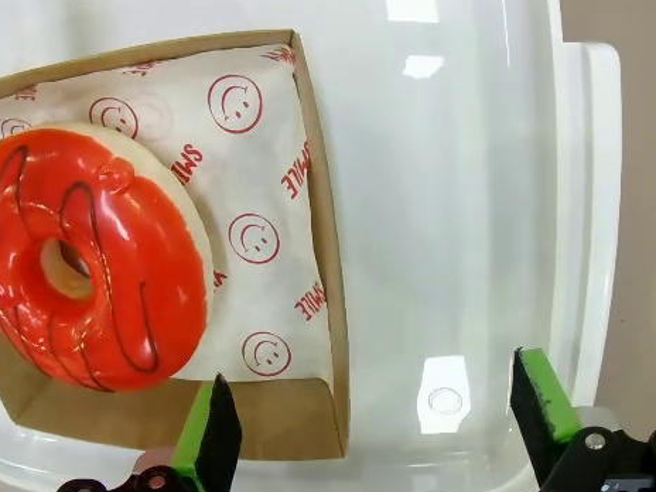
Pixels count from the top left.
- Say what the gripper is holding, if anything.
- Nothing; it's open and empty.
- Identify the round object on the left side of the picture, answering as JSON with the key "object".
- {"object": "donut"}
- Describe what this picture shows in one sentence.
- A gripper with black and green fingers is open over a glossy white surface, where a donut with red icing and dark drizzle sits in a cardboard box lined with smiley-face paper.
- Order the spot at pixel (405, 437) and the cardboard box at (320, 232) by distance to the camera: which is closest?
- the cardboard box at (320, 232)
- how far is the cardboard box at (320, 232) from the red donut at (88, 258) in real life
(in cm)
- 7.0 centimeters
